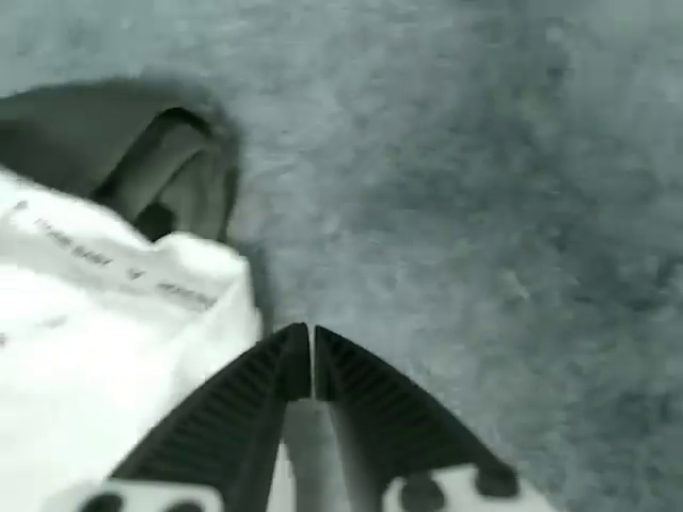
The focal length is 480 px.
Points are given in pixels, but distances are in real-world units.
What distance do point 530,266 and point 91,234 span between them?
0.15 meters

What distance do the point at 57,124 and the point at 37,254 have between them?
0.05 m

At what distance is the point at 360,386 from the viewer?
10.7 cm

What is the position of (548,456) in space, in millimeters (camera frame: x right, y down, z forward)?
(80, 77, 187)

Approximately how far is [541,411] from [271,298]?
113 millimetres

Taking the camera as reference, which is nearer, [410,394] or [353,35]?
[410,394]

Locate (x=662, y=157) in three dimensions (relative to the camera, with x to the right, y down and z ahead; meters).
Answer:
(0.115, -0.036, 0.172)

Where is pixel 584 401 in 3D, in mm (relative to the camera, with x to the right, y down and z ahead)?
(93, 55, 183)

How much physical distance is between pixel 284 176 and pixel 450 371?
0.10m

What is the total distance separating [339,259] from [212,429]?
0.10 m

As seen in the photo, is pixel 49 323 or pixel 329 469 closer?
pixel 49 323

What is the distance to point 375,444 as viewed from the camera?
0.292 ft

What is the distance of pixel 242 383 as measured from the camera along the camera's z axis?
10.7cm

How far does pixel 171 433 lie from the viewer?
0.09m

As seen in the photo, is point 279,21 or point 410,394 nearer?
point 410,394

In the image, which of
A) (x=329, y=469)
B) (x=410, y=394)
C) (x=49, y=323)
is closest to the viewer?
(x=410, y=394)

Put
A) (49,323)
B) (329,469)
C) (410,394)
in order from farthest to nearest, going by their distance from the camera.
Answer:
(329,469), (49,323), (410,394)

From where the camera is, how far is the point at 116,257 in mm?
160

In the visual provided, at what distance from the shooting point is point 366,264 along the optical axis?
0.18m

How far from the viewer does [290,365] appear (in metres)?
0.12

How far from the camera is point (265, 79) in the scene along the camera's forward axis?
0.18 m

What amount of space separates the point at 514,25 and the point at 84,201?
162 mm

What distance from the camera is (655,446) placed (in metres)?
0.18
